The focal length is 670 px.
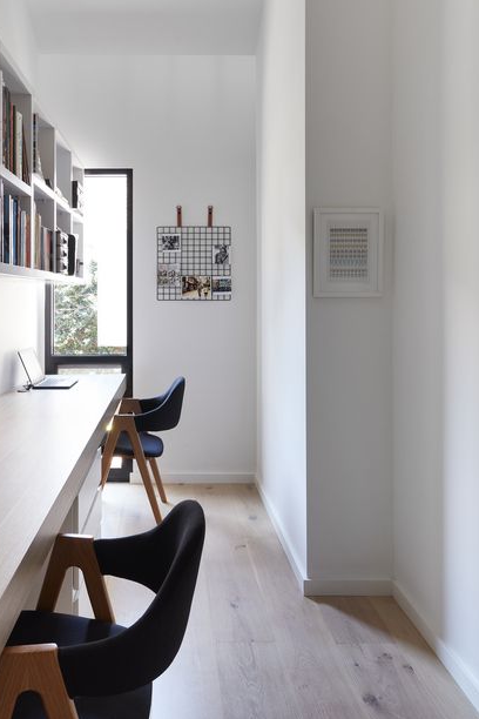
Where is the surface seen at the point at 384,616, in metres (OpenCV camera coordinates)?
(0.54, 0.95, 2.67)

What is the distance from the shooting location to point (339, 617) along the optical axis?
8.71ft

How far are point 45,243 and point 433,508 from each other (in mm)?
2076

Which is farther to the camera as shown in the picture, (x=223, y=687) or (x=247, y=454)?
(x=247, y=454)

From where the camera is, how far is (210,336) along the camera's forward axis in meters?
4.63

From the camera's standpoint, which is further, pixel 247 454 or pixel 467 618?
pixel 247 454

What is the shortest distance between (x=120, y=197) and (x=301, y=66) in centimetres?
217

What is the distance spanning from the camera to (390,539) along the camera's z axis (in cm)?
284

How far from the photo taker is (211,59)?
453cm

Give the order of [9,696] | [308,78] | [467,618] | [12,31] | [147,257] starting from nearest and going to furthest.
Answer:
[9,696] < [467,618] < [308,78] < [12,31] < [147,257]

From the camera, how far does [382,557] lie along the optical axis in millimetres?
2839

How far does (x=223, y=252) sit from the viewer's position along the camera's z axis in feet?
15.0

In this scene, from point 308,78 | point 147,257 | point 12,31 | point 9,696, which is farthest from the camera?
point 147,257

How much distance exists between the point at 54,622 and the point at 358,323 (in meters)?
1.66

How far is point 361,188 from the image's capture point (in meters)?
2.69

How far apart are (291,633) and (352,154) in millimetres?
1829

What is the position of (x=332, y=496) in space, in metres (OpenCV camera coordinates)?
(0.37, 0.54, 2.78)

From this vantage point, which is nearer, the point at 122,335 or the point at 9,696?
the point at 9,696

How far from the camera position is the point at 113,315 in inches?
184

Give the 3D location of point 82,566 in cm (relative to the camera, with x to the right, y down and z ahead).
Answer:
(-38, 49, 163)

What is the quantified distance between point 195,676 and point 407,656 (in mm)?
720

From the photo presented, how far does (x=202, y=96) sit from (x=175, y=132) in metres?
0.32

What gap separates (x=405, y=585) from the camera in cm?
272
